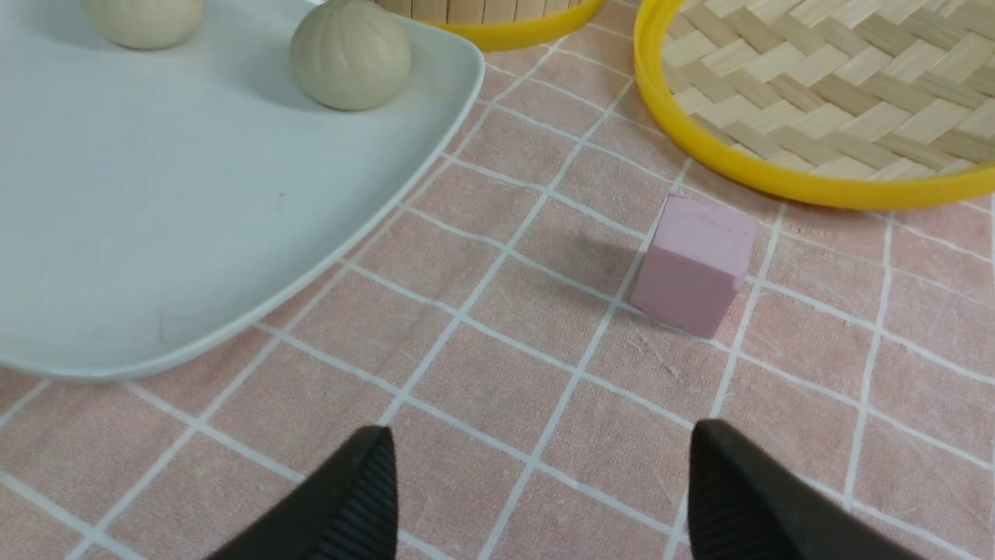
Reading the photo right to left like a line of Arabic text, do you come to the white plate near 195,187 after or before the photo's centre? after
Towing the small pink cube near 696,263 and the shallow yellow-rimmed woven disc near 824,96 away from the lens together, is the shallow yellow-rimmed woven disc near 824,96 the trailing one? no
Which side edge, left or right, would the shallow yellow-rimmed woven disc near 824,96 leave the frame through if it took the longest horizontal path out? left
